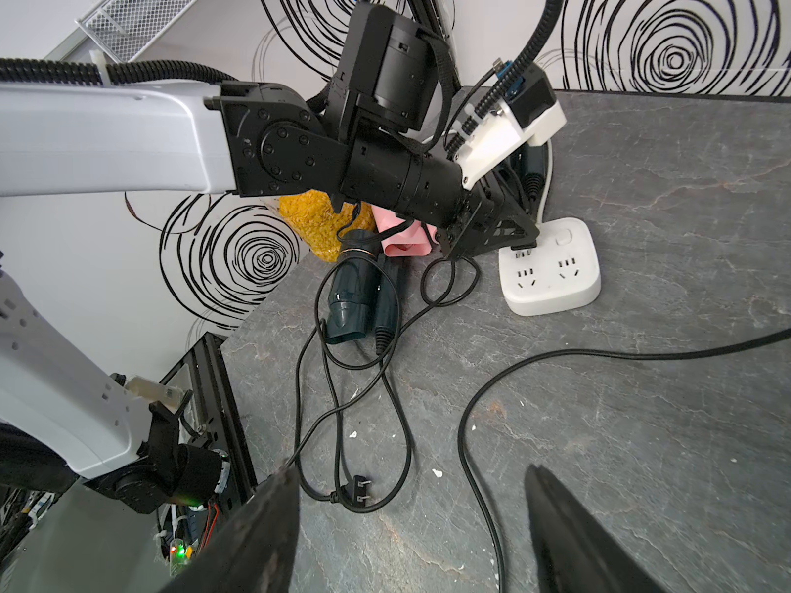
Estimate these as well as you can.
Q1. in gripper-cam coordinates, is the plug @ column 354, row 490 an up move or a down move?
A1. down

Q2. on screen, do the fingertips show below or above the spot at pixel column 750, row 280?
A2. Below.

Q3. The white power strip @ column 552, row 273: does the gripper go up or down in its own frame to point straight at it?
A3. down

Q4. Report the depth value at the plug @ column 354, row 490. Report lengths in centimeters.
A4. 34.4

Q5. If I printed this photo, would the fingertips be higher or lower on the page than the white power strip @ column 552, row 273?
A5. Lower.

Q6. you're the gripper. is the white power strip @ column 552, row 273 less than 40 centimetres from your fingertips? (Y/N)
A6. Y.

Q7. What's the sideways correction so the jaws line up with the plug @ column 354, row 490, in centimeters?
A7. left: 6.2

